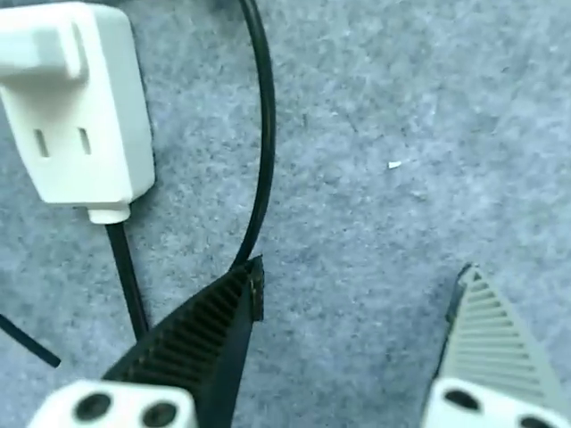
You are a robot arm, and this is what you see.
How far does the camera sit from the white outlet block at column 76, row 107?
~0.10 m.

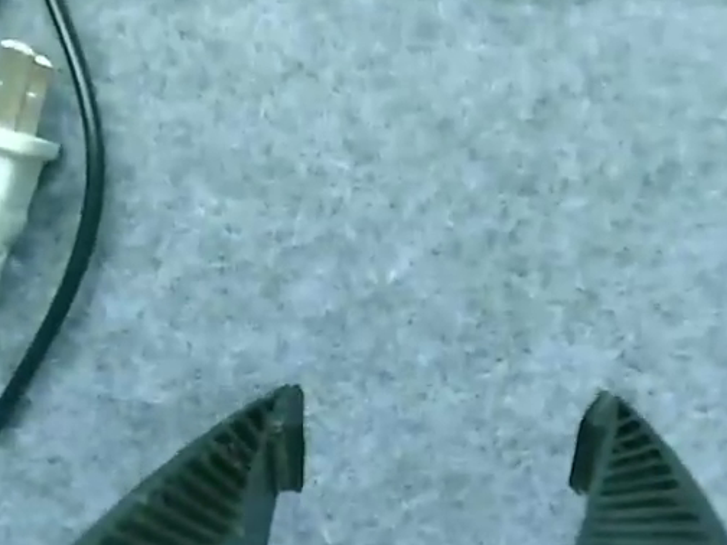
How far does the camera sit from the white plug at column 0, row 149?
~0.12 m.

